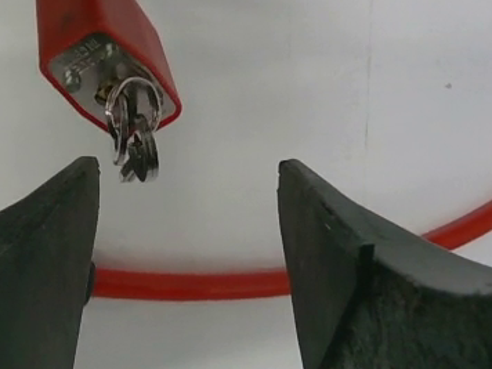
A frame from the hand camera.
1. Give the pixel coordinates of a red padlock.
<96, 38>
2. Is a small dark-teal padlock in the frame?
nope
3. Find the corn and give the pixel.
can't see any corn
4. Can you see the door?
nope
